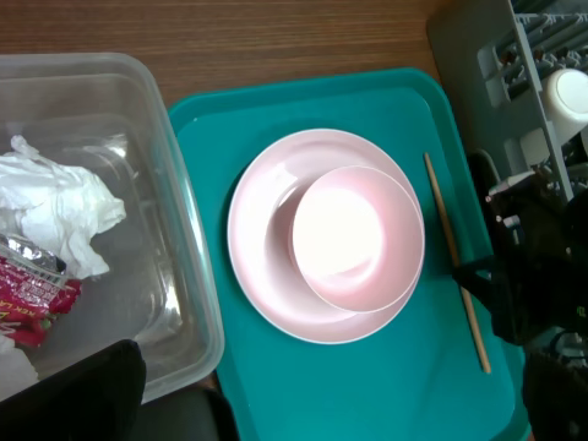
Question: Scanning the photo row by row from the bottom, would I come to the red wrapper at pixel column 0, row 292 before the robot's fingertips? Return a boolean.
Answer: False.

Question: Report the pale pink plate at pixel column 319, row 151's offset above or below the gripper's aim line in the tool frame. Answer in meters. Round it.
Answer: Move the gripper 0.03 meters down.

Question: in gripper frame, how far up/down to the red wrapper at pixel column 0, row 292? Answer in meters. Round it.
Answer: The gripper should go 0.06 meters down.

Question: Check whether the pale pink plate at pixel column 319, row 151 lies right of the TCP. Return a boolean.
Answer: false

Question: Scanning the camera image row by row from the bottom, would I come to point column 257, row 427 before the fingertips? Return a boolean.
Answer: True.

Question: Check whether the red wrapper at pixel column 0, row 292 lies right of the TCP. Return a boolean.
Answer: false

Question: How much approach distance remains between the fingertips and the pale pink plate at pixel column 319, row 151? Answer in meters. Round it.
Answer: It's 0.28 meters.

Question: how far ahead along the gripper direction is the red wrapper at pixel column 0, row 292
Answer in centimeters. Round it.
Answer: 12 centimeters from the fingertips.

